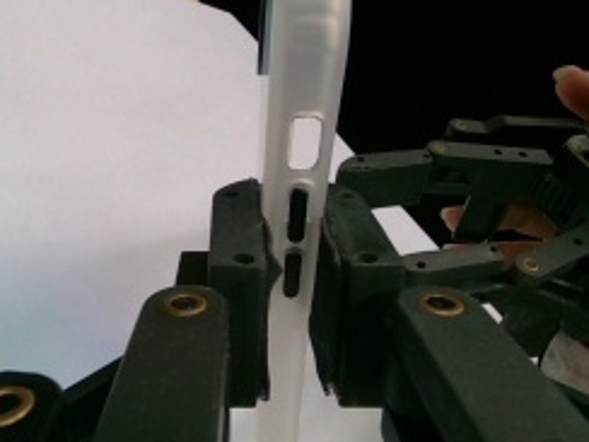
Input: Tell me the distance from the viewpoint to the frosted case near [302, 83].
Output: 3.2 inches.
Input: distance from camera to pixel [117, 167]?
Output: 11.8 inches.
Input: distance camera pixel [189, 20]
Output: 20.2 inches.
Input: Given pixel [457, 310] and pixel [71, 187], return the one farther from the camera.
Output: Pixel [71, 187].
